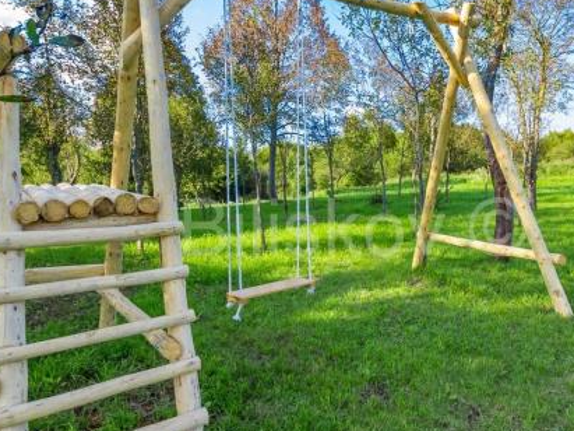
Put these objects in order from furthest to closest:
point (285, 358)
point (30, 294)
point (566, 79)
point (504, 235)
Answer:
point (566, 79) > point (504, 235) > point (285, 358) > point (30, 294)

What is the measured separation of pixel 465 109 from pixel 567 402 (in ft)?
47.5

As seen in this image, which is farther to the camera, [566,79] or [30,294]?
[566,79]

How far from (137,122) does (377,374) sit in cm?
677

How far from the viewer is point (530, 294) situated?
18.1ft

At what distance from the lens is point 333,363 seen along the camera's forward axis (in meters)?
4.00

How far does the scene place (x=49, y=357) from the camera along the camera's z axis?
4.06 meters

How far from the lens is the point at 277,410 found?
10.7ft

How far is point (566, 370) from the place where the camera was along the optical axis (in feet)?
11.6

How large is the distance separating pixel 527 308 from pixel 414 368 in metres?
2.21

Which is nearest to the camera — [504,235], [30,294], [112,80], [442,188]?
[30,294]

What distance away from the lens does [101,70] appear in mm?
8488

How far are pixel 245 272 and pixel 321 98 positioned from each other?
9.04 m

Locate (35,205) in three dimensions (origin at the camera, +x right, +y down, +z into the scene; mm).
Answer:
(-1222, -47, 2438)

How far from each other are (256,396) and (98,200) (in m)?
1.88

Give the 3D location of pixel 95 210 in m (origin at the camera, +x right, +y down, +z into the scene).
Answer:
(-1.03, -0.02, 2.66)

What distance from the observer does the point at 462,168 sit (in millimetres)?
27329

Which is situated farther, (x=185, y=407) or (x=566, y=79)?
(x=566, y=79)

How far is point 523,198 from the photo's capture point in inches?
192

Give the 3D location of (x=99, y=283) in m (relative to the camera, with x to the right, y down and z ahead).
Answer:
(-0.97, 0.36, 2.55)

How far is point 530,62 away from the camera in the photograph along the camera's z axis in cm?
998

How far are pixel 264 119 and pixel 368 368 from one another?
5795mm

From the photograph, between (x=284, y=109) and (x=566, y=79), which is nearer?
(x=284, y=109)
